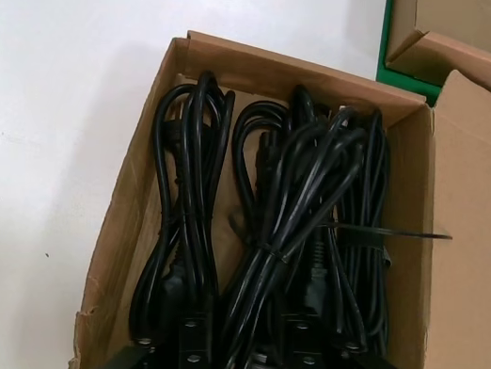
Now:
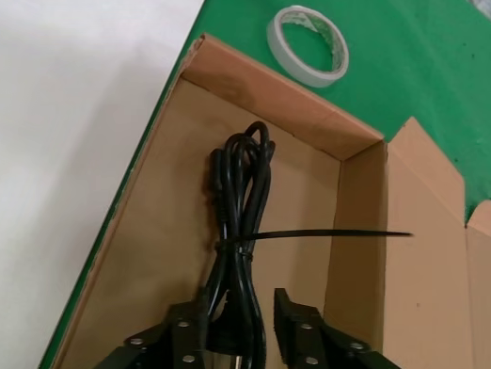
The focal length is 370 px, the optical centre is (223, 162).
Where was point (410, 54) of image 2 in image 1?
out of view
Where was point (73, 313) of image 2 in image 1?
[395, 18]
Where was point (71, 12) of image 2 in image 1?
out of view
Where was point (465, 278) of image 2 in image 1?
out of view
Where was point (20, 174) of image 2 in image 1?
out of view
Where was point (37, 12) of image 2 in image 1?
out of view
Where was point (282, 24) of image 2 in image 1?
out of view
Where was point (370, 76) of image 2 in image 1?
out of view
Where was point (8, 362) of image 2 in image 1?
[364, 47]
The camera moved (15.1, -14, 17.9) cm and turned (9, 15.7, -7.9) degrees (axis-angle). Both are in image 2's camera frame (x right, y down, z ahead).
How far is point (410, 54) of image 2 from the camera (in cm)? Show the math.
Same point in image 1: out of view, so can't triangulate
Depth by eye ≈ 47.1 cm
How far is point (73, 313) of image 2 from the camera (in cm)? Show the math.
Same point in image 1: (395, 18)
Lens distortion: small
Without the rotation = (395, 18) rotated by (-9, -15.7, 7.9) degrees = (291, 106)
Parallax in x = 291 - 73 = 218 px
Pixels from centre = 291 - 223 = 68 px
Depth = (focal length · move right - pixels from centre · move ahead) / parallax = (370 · 15.1 - 68 · 17.9) / 218 = (5587 - 1217.2) / 218 = 4369.8 / 218 = 20.0 cm
